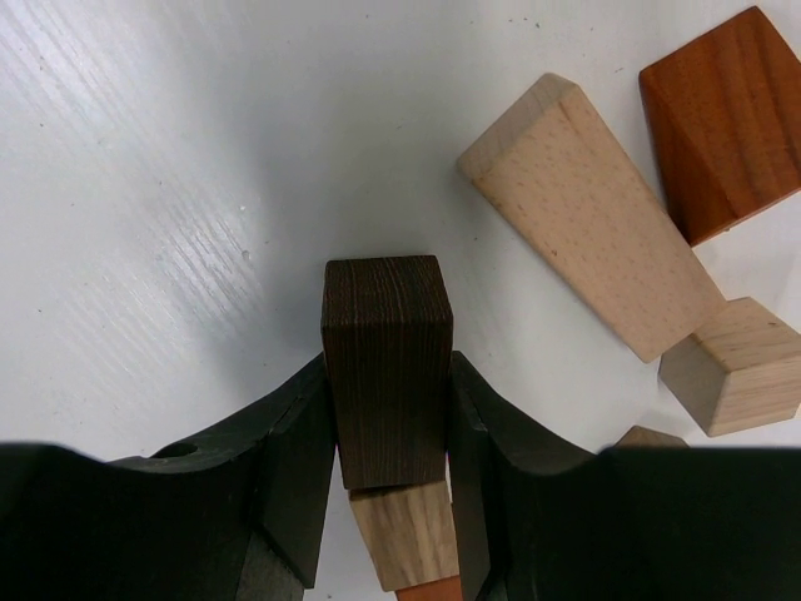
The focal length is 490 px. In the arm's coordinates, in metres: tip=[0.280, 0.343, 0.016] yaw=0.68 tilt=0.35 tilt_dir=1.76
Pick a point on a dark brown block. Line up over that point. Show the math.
Dark brown block: pixel (386, 363)
Going straight down, the gripper lands at: (392, 360)
Offset right in the image ≈ -0.005 m
Offset up in the image ≈ 0.023 m
Image right, in the arm's axes = (cos(yaw), sin(yaw)) = (cos(0.68), sin(0.68)) = (0.778, 0.629)
Image up, in the arm's axes = (-sin(yaw), cos(yaw)) = (-0.629, 0.778)
Move = offset right × image right + offset up × image up = -0.005 × (0.778, 0.629) + 0.023 × (-0.629, 0.778) = (-0.018, 0.015) m
Target = tip + move = (0.280, 0.343) + (-0.018, 0.015) = (0.262, 0.358) m
Length of the move = √((-0.018)² + 0.015²) = 0.023 m
Already lined up (within 0.02 m)? 0.023 ≥ 0.02, so no
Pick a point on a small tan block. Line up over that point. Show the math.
Small tan block: pixel (732, 363)
Going straight down, the gripper lands at: (392, 360)
Offset right in the image ≈ 0.098 m
Offset up in the image ≈ 0.005 m
Image right, in the arm's axes = (cos(yaw), sin(yaw)) = (cos(0.68), sin(0.68)) = (0.778, 0.629)
Image up, in the arm's axes = (-sin(yaw), cos(yaw)) = (-0.629, 0.778)
Move = offset right × image right + offset up × image up = 0.098 × (0.778, 0.629) + 0.005 × (-0.629, 0.778) = (0.073, 0.066) m
Target = tip + move = (0.280, 0.343) + (0.073, 0.066) = (0.353, 0.409) m
Length of the move = √(0.073² + 0.066²) = 0.098 m
Already lined up (within 0.02 m)? 0.098 ≥ 0.02, so no
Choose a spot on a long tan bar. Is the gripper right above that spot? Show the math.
Long tan bar: pixel (588, 231)
Going straight down, the gripper lands at: (392, 360)
Offset right in the image ≈ 0.048 m
Offset up in the image ≈ 0.046 m
Image right, in the arm's axes = (cos(yaw), sin(yaw)) = (cos(0.68), sin(0.68)) = (0.778, 0.629)
Image up, in the arm's axes = (-sin(yaw), cos(yaw)) = (-0.629, 0.778)
Move = offset right × image right + offset up × image up = 0.048 × (0.778, 0.629) + 0.046 × (-0.629, 0.778) = (0.008, 0.066) m
Target = tip + move = (0.280, 0.343) + (0.008, 0.066) = (0.288, 0.409) m
Length of the move = √(0.008² + 0.066²) = 0.066 m
Lined up (within 0.02 m)? 0.066 ≥ 0.02, so no
